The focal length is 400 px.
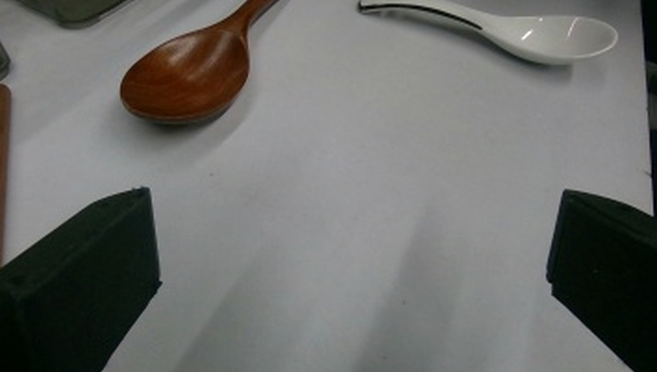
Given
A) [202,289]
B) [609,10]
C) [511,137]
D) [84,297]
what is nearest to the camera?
[84,297]

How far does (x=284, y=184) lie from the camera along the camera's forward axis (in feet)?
0.493

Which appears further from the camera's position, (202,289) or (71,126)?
(71,126)

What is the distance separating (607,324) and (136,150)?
14.7 cm

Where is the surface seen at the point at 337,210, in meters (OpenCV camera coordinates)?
(0.003, 0.009, 0.148)

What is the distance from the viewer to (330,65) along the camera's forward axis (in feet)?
0.636

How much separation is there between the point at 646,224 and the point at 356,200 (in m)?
0.095

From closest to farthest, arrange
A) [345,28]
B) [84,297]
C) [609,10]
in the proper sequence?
[84,297], [345,28], [609,10]

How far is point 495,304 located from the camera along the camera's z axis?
0.137 m

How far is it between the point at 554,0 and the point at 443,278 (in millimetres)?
236

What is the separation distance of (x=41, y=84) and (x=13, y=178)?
4.7 centimetres

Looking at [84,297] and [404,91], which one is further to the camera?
[404,91]

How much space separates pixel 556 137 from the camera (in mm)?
191

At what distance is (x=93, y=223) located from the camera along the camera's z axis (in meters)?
0.069

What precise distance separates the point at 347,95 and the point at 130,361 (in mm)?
133

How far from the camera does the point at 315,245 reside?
138 mm

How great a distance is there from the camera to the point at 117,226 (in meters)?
0.070

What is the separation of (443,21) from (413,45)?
0.114 ft

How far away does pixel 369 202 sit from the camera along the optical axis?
15.2 cm

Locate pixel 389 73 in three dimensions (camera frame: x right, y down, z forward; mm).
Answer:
(30, -56, 198)

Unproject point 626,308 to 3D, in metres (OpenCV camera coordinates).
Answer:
(0.047, 0.019, 0.065)

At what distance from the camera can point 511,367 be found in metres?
0.126

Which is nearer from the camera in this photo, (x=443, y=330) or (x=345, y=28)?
(x=443, y=330)
